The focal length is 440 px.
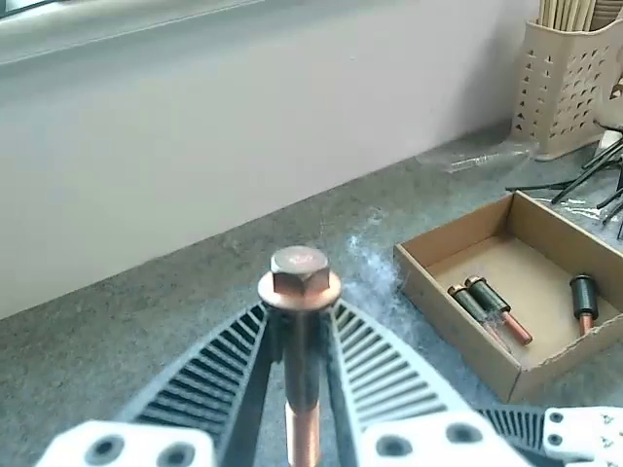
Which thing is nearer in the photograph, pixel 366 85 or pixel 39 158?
pixel 39 158

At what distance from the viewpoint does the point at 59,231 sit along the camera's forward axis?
446 mm

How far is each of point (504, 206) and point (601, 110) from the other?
0.758ft

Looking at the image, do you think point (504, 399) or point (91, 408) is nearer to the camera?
point (504, 399)

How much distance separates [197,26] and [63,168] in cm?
18.2

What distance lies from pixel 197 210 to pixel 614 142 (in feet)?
1.66

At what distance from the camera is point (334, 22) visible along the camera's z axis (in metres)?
0.46

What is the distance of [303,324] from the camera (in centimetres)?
11.1

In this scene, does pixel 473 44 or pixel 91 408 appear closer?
pixel 91 408

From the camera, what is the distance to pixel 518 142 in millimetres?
548

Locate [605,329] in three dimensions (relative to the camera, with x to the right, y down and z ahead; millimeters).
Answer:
(218, 71, 325)

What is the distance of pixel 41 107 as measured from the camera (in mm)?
379

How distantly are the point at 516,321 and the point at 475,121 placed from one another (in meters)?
0.36

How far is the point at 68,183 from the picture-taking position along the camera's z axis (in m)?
0.42

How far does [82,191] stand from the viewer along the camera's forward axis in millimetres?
434

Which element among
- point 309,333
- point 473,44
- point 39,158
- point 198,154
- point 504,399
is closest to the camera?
point 309,333

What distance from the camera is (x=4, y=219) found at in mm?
415

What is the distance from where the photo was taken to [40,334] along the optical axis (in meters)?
0.44

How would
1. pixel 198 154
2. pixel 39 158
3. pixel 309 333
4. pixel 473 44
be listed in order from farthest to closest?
pixel 473 44 > pixel 198 154 > pixel 39 158 > pixel 309 333

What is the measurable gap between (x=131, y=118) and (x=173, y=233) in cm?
14.1

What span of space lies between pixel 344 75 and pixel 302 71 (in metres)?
0.05

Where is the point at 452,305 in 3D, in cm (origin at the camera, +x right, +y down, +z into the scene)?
(11.1, 5.8, 34.7)

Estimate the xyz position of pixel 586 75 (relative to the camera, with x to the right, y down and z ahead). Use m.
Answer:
(0.317, -0.181, 0.505)
